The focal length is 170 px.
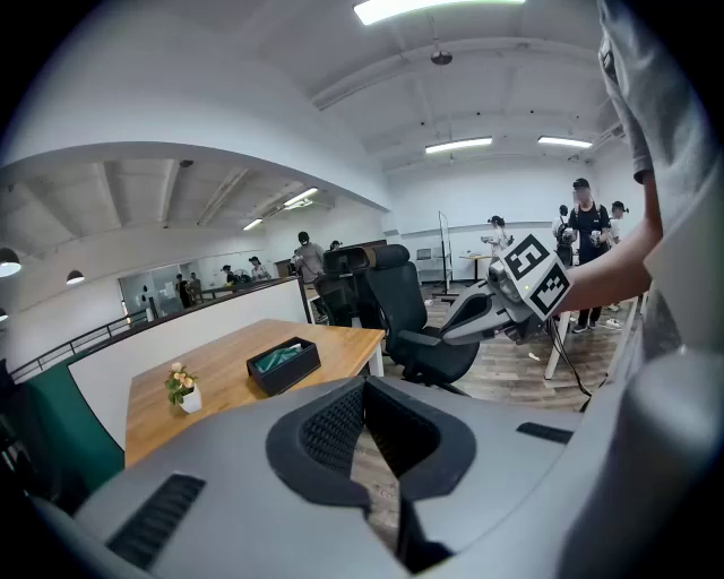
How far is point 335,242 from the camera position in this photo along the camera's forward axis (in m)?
4.99

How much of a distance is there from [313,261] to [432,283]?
9.840 feet

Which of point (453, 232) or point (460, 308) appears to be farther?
point (453, 232)

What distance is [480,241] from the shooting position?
3.47 meters

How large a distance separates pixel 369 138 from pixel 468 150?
7.189 feet

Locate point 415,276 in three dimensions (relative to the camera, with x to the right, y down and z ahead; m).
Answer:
(0.447, -0.121, 1.343)

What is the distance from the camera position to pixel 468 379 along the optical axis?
1.21 m

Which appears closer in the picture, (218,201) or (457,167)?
(457,167)

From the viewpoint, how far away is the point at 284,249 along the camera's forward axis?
19.935ft

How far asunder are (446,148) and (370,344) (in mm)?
3597

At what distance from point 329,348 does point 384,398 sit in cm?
65.1

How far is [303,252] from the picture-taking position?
9.102ft

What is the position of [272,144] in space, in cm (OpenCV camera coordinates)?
(-89.7, -149.4, 128.4)

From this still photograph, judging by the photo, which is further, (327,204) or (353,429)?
(327,204)

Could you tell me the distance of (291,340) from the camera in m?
0.60

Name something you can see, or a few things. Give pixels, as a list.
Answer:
- white ceiling carrying strip lights (436, 10)

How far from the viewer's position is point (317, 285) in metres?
1.26

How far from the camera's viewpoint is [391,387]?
0.09 metres
